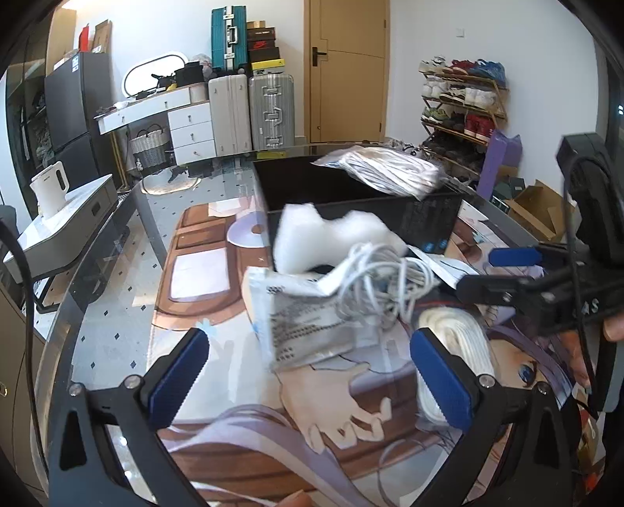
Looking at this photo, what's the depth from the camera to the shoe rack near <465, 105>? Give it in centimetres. Looks like 108.6 centimetres.
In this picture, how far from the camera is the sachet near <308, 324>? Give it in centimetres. Depth: 12.9 centimetres.
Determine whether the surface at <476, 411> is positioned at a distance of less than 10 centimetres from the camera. yep
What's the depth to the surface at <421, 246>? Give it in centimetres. 20.3 centimetres, roughly.
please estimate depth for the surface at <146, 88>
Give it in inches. Roughly 52.5 inches from the viewpoint.
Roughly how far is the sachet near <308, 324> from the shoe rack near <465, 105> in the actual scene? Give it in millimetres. They're about 1688 millimetres apart.
